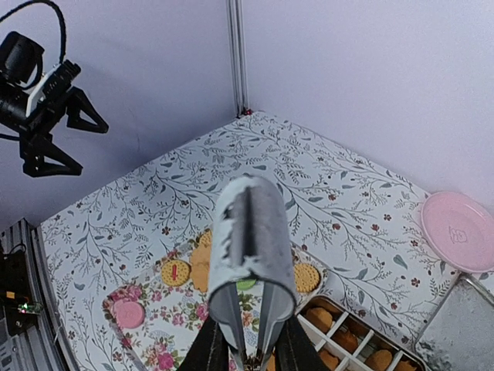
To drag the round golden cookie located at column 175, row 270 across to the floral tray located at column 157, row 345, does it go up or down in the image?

down

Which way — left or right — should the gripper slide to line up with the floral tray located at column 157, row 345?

left

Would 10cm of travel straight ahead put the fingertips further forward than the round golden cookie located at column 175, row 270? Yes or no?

no

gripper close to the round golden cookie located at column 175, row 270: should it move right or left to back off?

right

